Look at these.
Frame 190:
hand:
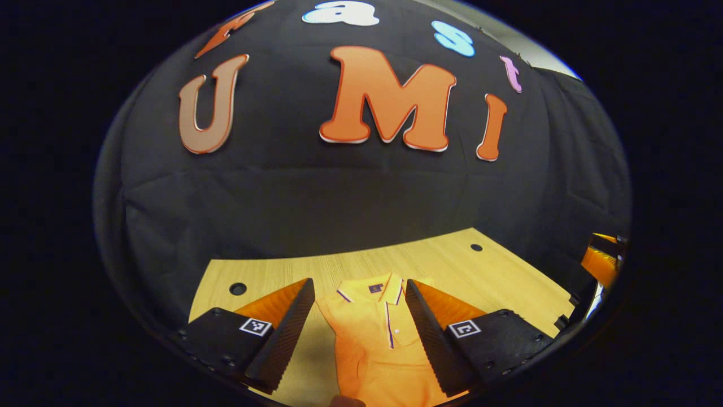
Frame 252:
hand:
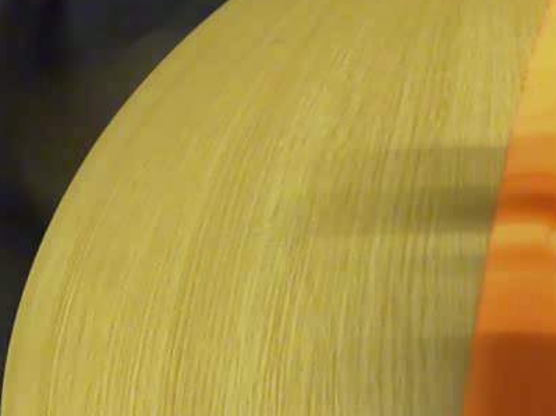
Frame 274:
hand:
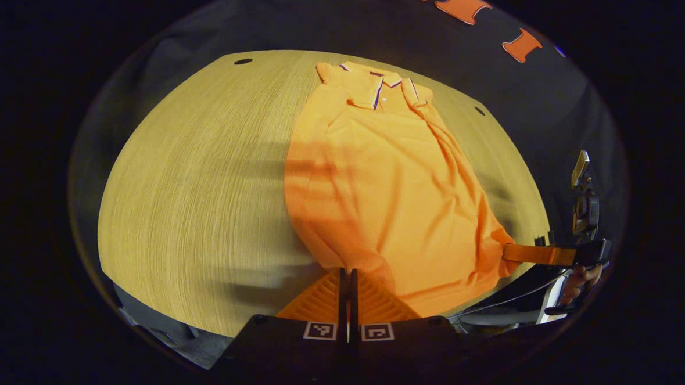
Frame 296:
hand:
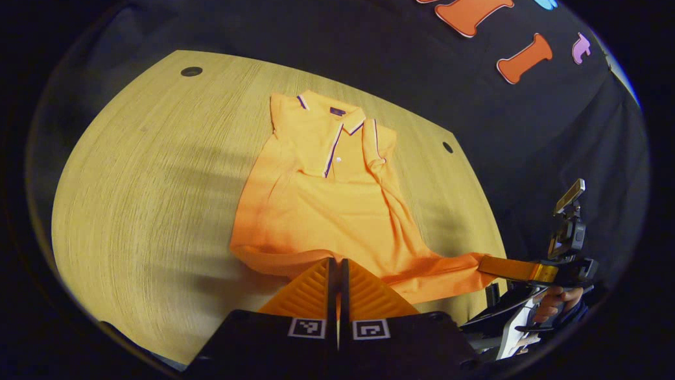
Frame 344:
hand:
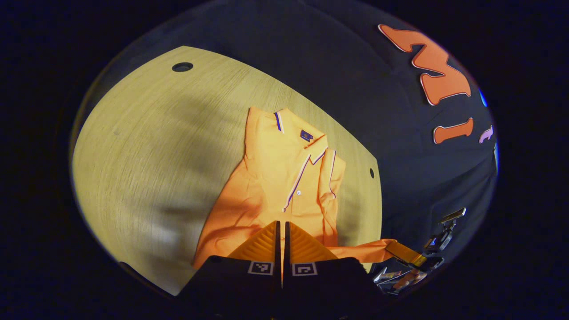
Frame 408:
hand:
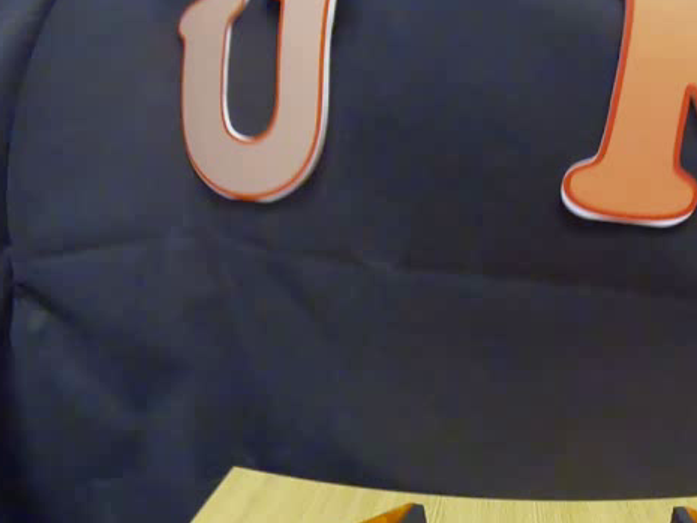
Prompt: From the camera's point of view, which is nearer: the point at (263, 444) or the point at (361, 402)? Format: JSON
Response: {"estimate": "point at (361, 402)"}

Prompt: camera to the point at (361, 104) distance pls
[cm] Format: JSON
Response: {"estimate_cm": 40.5}

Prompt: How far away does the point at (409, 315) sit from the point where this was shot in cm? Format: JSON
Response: {"estimate_cm": 45.4}

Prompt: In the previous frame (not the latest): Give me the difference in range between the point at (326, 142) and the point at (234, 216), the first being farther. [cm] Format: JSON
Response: {"estimate_cm": 19.3}

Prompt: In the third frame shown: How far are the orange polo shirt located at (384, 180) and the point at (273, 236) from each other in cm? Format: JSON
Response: {"estimate_cm": 14.4}

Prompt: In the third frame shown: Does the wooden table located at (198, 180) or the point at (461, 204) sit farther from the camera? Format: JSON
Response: {"estimate": "point at (461, 204)"}

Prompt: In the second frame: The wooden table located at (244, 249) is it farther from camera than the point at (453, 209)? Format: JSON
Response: {"estimate": true}

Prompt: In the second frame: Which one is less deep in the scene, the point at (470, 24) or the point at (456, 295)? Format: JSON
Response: {"estimate": "point at (456, 295)"}

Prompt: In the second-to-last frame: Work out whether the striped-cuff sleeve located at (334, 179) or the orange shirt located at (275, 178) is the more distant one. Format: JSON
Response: {"estimate": "striped-cuff sleeve"}

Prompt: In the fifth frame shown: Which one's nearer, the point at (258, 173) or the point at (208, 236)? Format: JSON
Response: {"estimate": "point at (208, 236)"}

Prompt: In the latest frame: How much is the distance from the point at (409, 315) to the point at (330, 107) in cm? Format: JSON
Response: {"estimate_cm": 23.2}

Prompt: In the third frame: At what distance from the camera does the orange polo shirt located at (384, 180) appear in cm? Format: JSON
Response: {"estimate_cm": 22.2}

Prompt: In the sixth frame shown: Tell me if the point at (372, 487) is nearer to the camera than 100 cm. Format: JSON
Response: {"estimate": true}

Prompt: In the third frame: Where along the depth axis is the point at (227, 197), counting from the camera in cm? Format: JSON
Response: {"estimate_cm": 17.0}

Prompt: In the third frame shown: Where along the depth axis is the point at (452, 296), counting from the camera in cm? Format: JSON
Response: {"estimate_cm": 16.4}

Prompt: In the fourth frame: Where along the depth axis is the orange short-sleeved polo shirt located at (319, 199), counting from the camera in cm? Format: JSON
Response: {"estimate_cm": 30.7}

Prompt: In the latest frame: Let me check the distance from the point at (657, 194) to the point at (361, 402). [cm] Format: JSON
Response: {"estimate_cm": 38.7}

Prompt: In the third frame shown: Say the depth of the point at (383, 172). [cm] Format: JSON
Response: {"estimate_cm": 22.8}

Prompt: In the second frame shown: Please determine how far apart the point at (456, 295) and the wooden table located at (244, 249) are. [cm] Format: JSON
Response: {"estimate_cm": 10.4}

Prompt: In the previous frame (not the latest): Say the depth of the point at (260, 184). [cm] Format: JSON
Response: {"estimate_cm": 22.6}

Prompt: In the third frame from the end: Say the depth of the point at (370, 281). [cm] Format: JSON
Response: {"estimate_cm": 11.6}

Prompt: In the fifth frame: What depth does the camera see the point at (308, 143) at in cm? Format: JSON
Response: {"estimate_cm": 34.1}

